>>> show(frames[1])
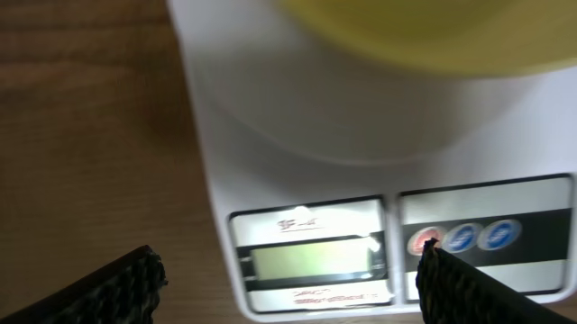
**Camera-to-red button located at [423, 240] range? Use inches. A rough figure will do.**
The red button located at [423, 240] sits 5 inches from the camera.

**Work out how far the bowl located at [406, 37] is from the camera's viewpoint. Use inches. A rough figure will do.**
The camera sees the bowl located at [406, 37] at a depth of 4 inches.

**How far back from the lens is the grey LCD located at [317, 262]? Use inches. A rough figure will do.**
The camera sees the grey LCD located at [317, 262] at a depth of 5 inches.

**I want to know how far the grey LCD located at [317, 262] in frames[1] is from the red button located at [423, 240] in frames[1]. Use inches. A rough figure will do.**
The direct distance between the grey LCD located at [317, 262] in frames[1] and the red button located at [423, 240] in frames[1] works out to 2 inches.

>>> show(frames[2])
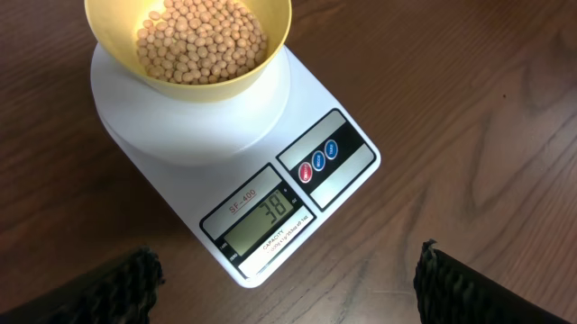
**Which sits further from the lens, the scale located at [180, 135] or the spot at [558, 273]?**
Between the scale located at [180, 135] and the spot at [558, 273], the one that lies farther from the camera is the spot at [558, 273].

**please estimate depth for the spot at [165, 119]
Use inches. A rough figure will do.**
The spot at [165, 119] sits 8 inches from the camera.

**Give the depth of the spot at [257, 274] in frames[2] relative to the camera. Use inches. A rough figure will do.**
The distance between the lens and the spot at [257, 274] in frames[2] is 8 inches.

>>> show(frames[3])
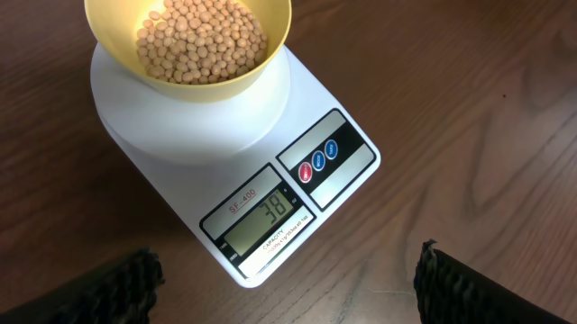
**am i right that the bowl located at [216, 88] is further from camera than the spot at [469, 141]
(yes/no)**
No.

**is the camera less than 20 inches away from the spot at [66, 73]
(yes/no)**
Yes.

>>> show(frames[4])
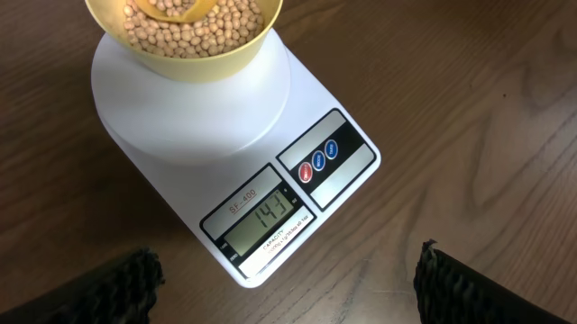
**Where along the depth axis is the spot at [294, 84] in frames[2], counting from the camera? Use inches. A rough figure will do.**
The distance between the camera and the spot at [294, 84] in frames[2] comes out to 9 inches.

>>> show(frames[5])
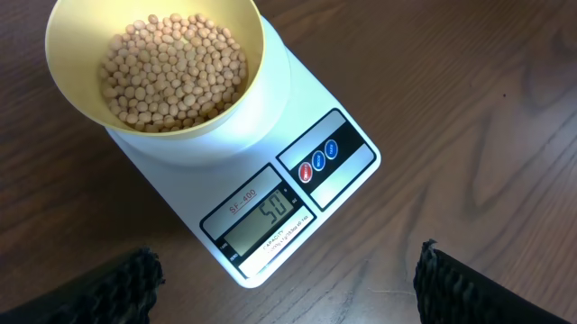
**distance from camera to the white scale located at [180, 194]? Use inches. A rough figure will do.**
The z-distance from the camera to the white scale located at [180, 194] is 8 inches.

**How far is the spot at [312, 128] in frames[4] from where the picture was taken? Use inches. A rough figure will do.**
The spot at [312, 128] in frames[4] appears at a camera distance of 9 inches.

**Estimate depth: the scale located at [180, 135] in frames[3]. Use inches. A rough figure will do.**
The distance between the lens and the scale located at [180, 135] in frames[3] is 8 inches.

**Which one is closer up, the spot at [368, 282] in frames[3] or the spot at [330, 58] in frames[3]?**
Of the spot at [368, 282] in frames[3] and the spot at [330, 58] in frames[3], nearest the camera position is the spot at [368, 282] in frames[3].

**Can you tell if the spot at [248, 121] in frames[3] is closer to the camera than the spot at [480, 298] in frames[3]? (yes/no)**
No.

